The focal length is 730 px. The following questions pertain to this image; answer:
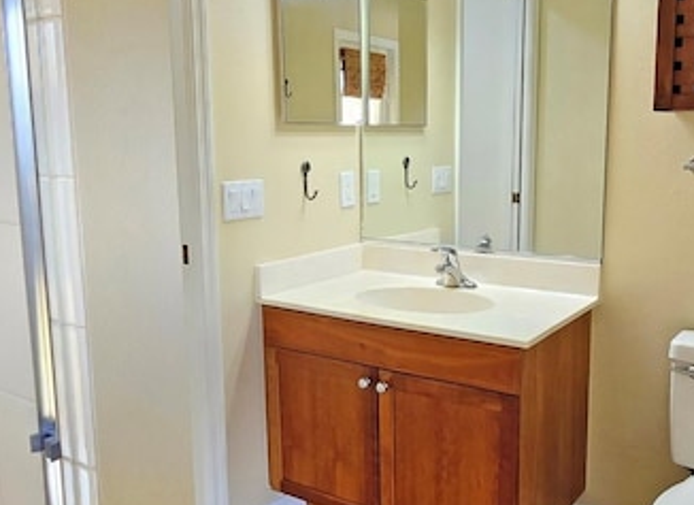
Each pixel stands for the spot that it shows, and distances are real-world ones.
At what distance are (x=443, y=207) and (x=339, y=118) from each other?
0.47 metres

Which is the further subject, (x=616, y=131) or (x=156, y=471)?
(x=616, y=131)

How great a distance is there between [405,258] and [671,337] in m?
0.90

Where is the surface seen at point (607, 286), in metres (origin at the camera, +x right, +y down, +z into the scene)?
(0.79, 0.10, 2.18)

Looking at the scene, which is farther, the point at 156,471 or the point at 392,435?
the point at 392,435

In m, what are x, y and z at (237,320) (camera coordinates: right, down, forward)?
(-0.33, 0.21, 2.23)

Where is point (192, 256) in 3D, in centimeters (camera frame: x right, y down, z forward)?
(-44, 1, 211)

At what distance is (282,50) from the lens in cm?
225

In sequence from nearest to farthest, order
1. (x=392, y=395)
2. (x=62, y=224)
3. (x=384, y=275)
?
(x=62, y=224), (x=392, y=395), (x=384, y=275)

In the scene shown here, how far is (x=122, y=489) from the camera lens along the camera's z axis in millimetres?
872

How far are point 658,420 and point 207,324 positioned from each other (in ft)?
4.49

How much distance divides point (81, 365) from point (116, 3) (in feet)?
1.32

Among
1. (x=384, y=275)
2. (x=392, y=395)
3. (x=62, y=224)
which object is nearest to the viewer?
(x=62, y=224)

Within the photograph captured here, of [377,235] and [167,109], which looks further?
[377,235]

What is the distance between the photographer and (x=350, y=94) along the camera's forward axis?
247 cm

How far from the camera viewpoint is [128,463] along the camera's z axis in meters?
0.88

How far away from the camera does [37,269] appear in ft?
2.68

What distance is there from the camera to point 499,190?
2.35 metres

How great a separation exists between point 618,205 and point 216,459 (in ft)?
4.67

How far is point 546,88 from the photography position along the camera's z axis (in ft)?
7.27

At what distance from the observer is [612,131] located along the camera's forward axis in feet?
6.94

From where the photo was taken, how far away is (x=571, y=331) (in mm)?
2088

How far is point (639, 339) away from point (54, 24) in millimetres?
1885
